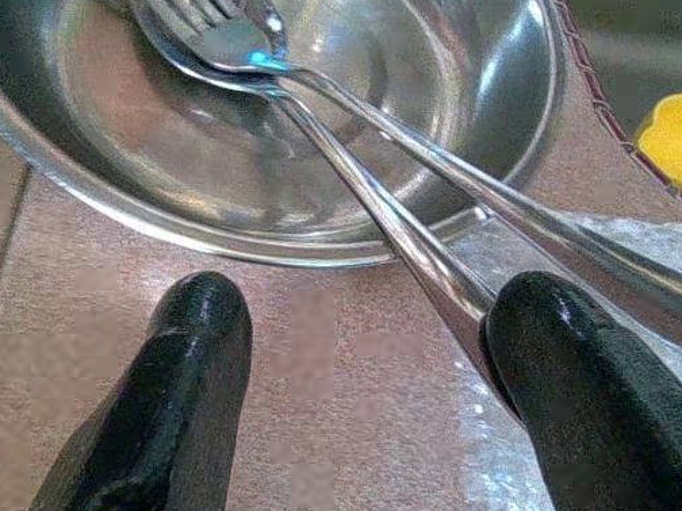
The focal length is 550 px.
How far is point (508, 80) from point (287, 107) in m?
0.074

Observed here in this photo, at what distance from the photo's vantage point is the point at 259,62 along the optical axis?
0.518 ft

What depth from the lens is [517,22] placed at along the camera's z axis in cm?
17.9

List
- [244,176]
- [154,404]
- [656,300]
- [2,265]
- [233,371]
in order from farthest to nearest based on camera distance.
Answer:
1. [244,176]
2. [2,265]
3. [656,300]
4. [233,371]
5. [154,404]

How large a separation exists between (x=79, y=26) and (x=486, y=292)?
13.7 cm

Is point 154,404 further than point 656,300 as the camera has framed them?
No

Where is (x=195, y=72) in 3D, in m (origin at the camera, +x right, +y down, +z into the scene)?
(-0.042, -0.053, 0.157)

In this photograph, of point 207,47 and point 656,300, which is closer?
point 656,300

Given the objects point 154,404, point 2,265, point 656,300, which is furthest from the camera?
point 2,265

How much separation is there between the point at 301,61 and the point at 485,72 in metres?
0.061

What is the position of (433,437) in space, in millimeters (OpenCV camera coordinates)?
(23, 44, 131)

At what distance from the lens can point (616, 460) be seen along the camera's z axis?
0.066 m

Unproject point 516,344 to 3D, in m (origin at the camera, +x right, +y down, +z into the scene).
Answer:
(0.031, 0.016, 0.095)

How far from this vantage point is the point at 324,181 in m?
0.158

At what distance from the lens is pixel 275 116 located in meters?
0.164

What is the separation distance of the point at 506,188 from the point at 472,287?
0.103ft

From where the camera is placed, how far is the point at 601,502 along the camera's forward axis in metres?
0.069

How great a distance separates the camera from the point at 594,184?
0.622 ft

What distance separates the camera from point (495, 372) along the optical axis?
4.19 inches

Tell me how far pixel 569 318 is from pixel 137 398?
0.204ft

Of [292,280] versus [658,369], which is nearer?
[658,369]

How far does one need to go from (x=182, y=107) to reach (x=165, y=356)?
10.6 centimetres

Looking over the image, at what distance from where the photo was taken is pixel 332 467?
12.4cm
